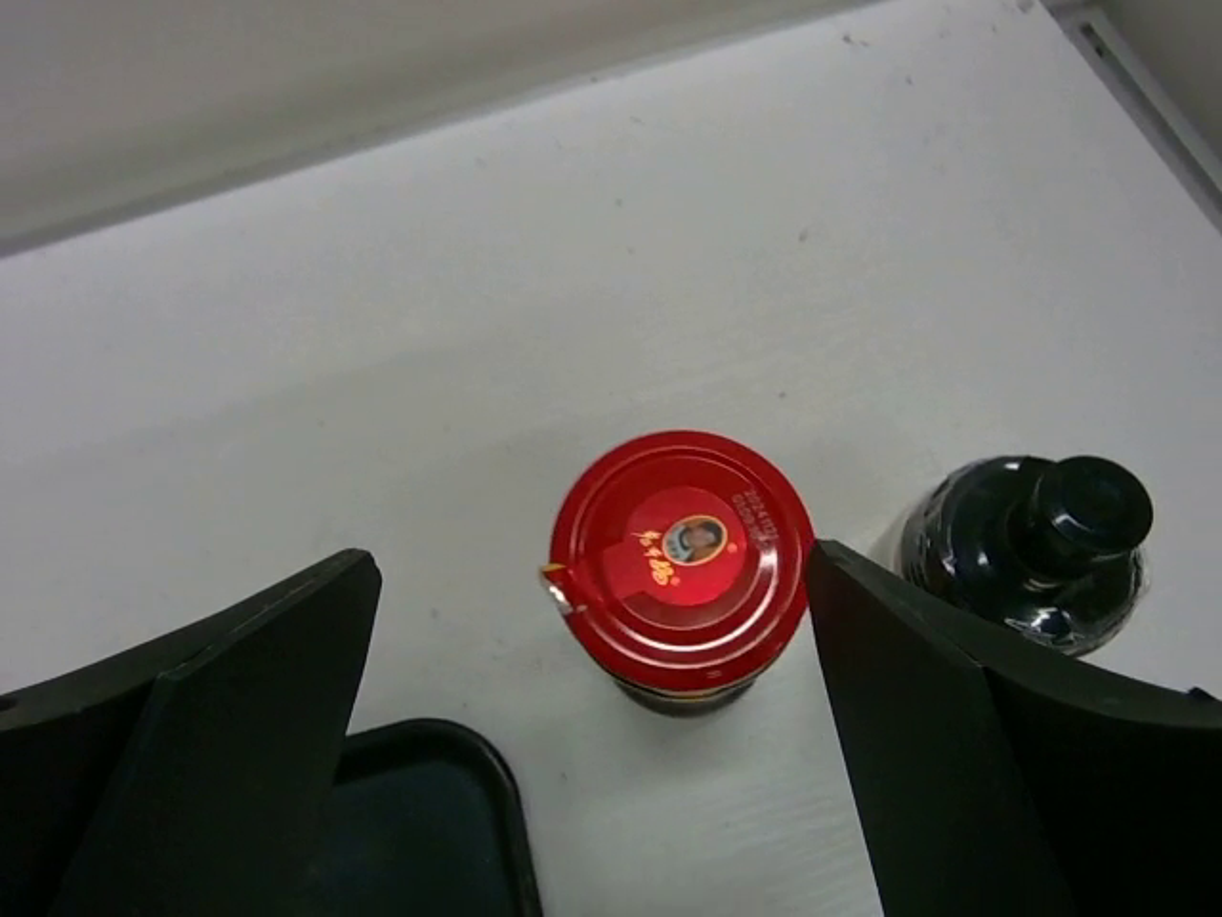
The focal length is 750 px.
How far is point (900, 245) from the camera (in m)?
0.371
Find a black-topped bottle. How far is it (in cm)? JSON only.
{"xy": [1028, 543], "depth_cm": 18.4}
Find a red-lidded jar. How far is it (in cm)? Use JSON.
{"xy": [680, 535], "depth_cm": 18.4}
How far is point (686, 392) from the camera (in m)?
0.350
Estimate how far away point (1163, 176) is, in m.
0.375
